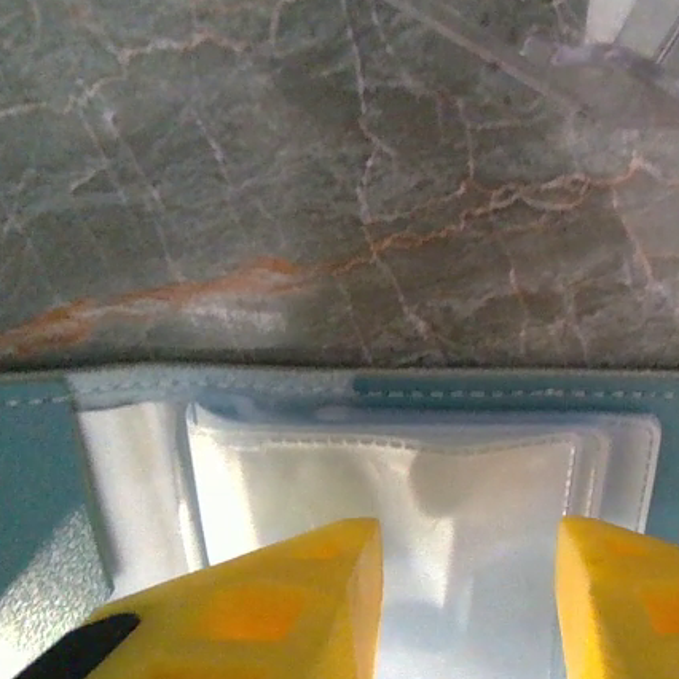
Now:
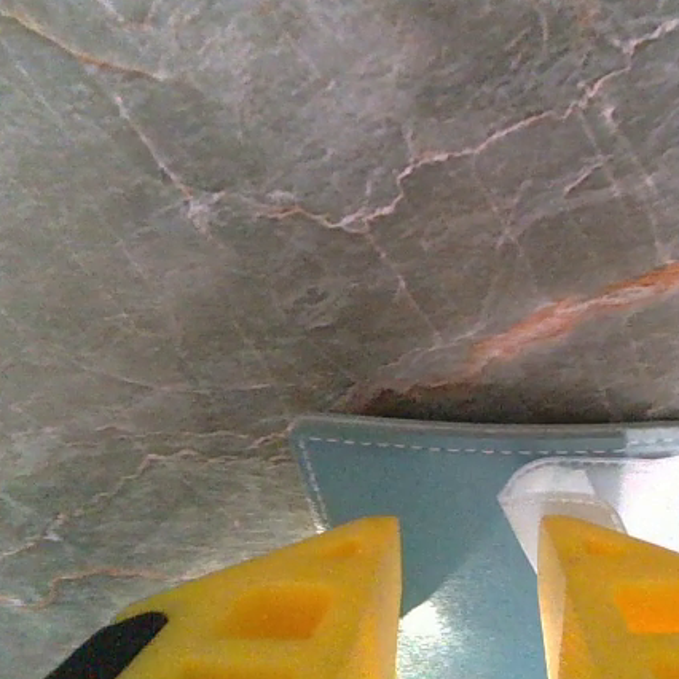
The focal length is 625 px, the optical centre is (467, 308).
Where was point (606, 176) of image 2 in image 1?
[111, 180]
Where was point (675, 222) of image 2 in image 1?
[182, 239]
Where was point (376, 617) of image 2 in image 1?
on the gripper
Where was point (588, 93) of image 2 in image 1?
[87, 92]
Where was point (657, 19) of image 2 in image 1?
[148, 35]
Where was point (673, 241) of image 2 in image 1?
[182, 258]
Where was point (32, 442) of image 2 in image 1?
out of view
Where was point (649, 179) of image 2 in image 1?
[154, 191]
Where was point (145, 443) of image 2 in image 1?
out of view
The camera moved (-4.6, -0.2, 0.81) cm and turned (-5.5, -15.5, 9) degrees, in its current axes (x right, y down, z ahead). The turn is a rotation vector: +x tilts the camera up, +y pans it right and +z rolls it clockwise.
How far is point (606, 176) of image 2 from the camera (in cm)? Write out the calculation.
Same point in image 1: (111, 180)
Lens distortion: small
With the camera's turn undone = (111, 180) rotated by (5.5, 15.5, -9) degrees = (286, 174)
Parallax in x = 286 − 606 = -320 px
Pixels from centre = 286 − 467 = -181 px
Depth = (focal length × move right − pixels from centre × move ahead) / parallax = (625 × (-4.6) − (-181) × 0.81) / (-320) = (-2875 − (-146.61)) / (-320) = -2728.39 / (-320) = 8.5 cm
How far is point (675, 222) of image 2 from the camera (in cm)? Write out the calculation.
Same point in image 1: (182, 239)
Lens distortion: small
With the camera's turn undone = (182, 239) rotated by (5.5, 15.5, -9) degrees = (354, 215)
Parallax in x = 354 − 675 = -321 px
Pixels from centre = 354 − 467 = -113 px
Depth = (focal length × move right − pixels from centre × move ahead) / parallax = (625 × (-4.6) − (-113) × 0.81) / (-321) = (-2875 − (-91.53)) / (-321) = -2783.47 / (-321) = 8.7 cm
